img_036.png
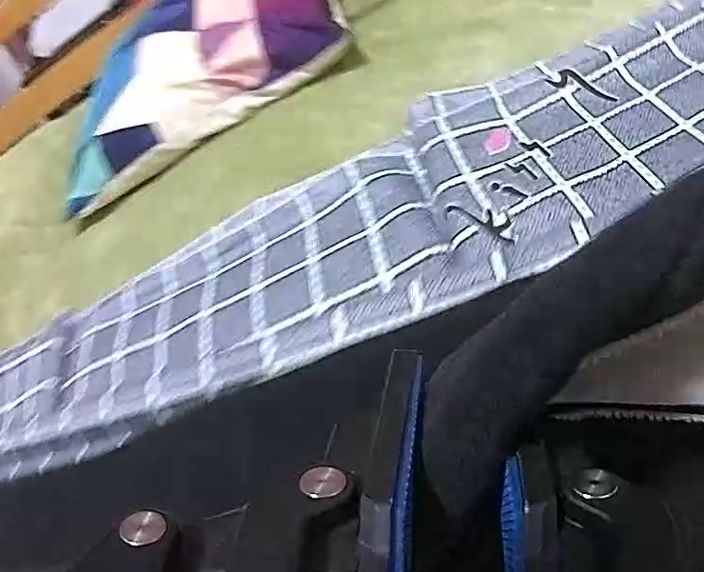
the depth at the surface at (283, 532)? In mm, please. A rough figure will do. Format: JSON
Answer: {"answer_mm": 71}
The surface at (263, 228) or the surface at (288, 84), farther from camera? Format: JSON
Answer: {"answer": "surface at (288, 84)"}
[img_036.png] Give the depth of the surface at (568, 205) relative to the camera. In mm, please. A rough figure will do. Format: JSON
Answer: {"answer_mm": 289}
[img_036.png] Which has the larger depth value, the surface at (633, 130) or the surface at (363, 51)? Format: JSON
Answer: {"answer": "surface at (363, 51)"}
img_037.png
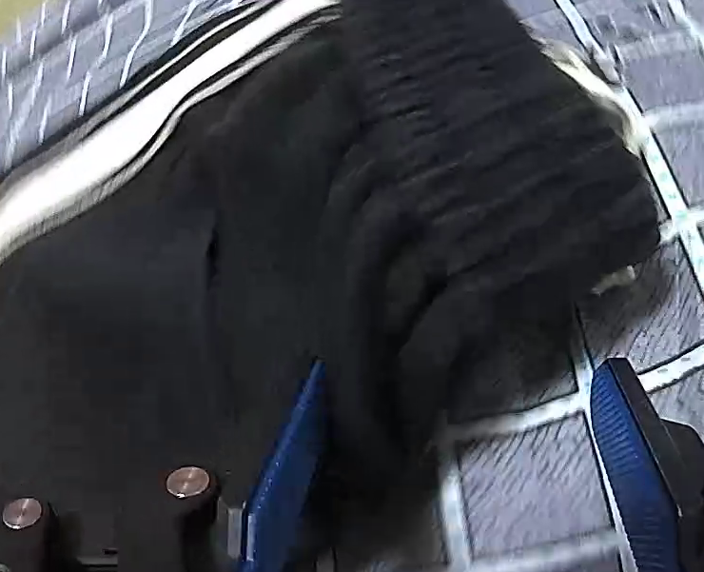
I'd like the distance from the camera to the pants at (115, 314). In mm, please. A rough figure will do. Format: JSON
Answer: {"answer_mm": 200}
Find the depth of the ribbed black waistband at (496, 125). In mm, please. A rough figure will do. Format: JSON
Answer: {"answer_mm": 136}
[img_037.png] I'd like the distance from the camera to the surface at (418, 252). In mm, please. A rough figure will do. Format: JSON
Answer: {"answer_mm": 131}
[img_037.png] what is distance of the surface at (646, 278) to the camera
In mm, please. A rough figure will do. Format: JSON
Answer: {"answer_mm": 147}
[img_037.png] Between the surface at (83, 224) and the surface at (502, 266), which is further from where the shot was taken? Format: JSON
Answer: {"answer": "surface at (83, 224)"}
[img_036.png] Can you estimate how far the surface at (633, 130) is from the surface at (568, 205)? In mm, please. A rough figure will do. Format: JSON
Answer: {"answer_mm": 69}
